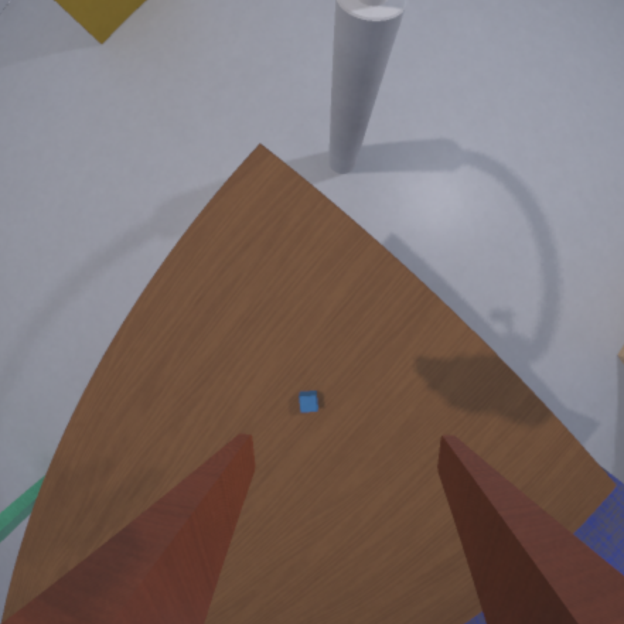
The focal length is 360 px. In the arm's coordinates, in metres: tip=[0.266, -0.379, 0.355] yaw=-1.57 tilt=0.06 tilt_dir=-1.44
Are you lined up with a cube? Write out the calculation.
Cube: at (309, 401)
Spot straight below the gripper: (332, 325)
Error right in the image ~ -0.025 m
Error up in the image ~ -0.081 m
Image right, in the arm's axes = (cos(yaw), sin(yaw)) = (cos(-1.57), sin(-1.57)) = (0.001, -1.000)
Image up, in the arm's axes = (-sin(yaw), cos(yaw)) = (1.000, 0.001)
Move = error right * image right + error up * image up = -0.025 * (0.001, -1.000) + (-0.081) * (1.000, 0.001) = (-0.081, 0.025) m
New position = tip + move = (0.266, -0.379) + (-0.081, 0.025) = (0.185, -0.354) m
Distance to move = sqrt((-0.081)**2 + 0.025**2) = 0.085 m
Lined up (within 0.02 m)? 0.085 >= 0.02, so no
